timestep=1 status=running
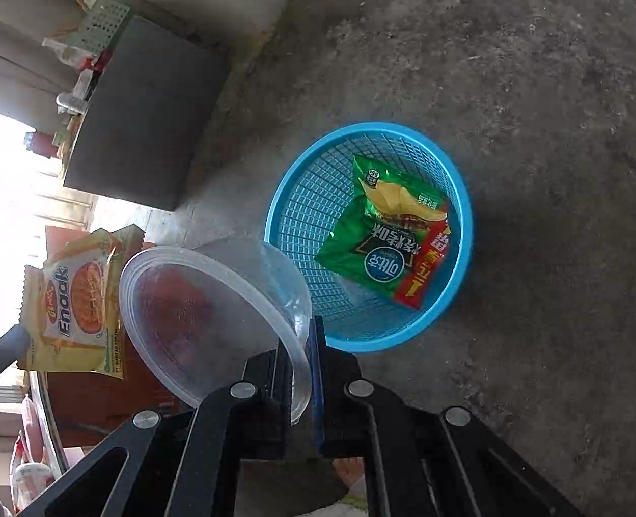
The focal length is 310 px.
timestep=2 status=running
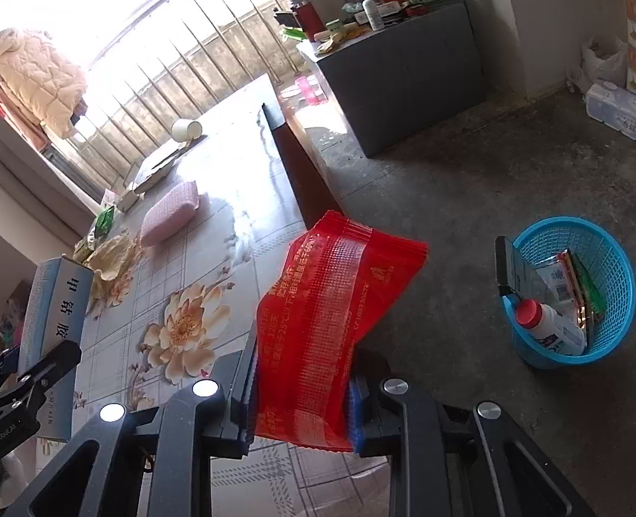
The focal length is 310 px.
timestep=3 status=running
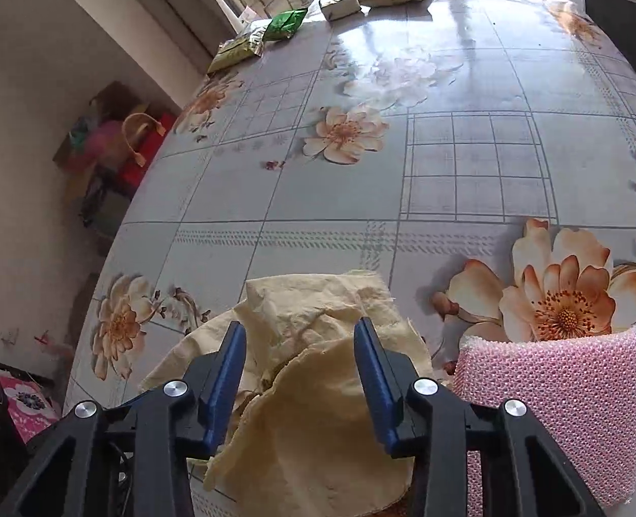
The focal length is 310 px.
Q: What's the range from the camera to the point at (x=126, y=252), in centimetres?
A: 29.7 centimeters.
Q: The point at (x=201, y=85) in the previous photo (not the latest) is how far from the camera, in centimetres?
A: 187.7 centimeters.
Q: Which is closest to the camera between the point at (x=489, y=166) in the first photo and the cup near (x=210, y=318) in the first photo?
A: The cup near (x=210, y=318) in the first photo.
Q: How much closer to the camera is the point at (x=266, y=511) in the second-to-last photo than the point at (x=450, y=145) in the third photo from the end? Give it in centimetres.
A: 32.0 centimeters.
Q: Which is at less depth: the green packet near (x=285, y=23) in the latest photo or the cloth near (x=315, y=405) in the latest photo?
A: The cloth.
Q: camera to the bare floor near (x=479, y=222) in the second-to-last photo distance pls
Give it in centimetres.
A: 73.9 centimeters.
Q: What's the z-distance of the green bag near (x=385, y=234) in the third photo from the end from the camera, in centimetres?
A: 44.0 centimeters.
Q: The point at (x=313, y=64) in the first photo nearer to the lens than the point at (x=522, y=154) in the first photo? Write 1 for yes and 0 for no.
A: 0
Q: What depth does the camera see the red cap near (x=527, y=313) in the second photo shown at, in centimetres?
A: 35.4 centimeters.
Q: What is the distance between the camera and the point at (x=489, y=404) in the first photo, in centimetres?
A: 38.9 centimeters.
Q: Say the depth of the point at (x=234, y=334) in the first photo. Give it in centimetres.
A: 14.4 centimeters.
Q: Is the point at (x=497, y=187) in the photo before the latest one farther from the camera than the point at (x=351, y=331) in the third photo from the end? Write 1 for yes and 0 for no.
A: 1
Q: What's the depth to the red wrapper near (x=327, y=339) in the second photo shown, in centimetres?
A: 9.3 centimeters.
